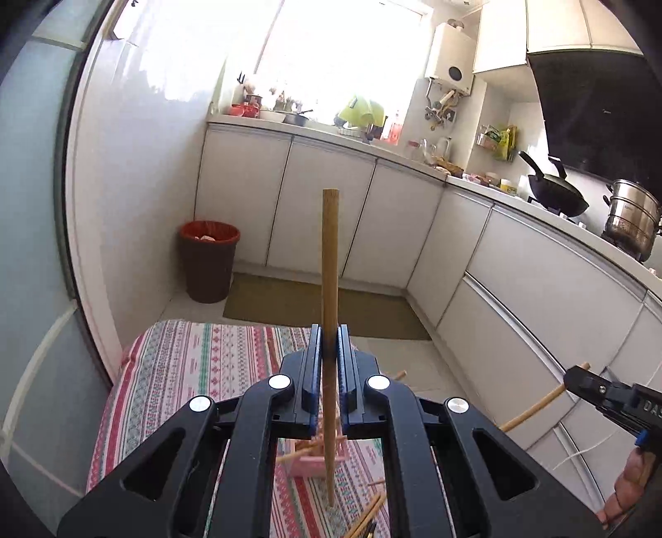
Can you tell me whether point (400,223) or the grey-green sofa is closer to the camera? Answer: This image doesn't seem to have a grey-green sofa in it.
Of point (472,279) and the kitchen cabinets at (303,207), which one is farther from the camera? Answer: The kitchen cabinets at (303,207) is further.
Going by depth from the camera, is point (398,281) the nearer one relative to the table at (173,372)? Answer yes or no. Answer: No.
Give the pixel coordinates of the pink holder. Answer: (314,463)
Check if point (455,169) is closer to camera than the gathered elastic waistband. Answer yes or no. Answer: I can't answer that: there isn't a gathered elastic waistband in the photo.
